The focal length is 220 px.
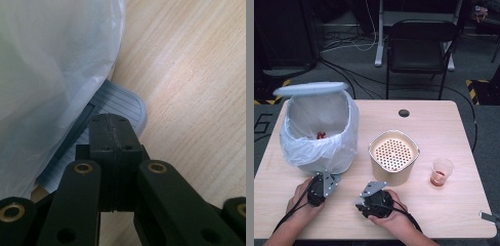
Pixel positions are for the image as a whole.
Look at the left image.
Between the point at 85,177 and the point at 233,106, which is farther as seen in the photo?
the point at 233,106

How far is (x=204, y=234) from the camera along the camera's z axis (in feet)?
0.16

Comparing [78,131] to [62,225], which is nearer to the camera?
[62,225]

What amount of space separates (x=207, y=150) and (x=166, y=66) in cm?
5.5

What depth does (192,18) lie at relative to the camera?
0.477 feet

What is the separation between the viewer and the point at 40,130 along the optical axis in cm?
8.5

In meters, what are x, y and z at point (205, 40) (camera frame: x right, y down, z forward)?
(0.046, -0.047, 0.136)

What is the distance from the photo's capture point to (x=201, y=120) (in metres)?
0.12

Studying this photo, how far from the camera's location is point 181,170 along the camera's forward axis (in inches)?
4.39

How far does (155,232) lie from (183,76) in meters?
0.09

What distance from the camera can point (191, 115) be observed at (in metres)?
0.12

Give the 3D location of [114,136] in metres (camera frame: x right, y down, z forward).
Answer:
(-0.003, 0.005, 0.082)

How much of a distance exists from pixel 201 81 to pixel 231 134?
0.03 m

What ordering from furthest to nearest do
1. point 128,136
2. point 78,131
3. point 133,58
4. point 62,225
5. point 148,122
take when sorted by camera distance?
point 133,58 > point 148,122 > point 78,131 > point 128,136 > point 62,225

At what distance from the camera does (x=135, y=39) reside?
155mm

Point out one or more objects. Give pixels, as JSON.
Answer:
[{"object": "grey pedal", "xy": [125, 102]}]

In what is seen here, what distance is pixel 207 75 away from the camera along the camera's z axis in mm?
127

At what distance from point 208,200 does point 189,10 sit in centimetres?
11.4
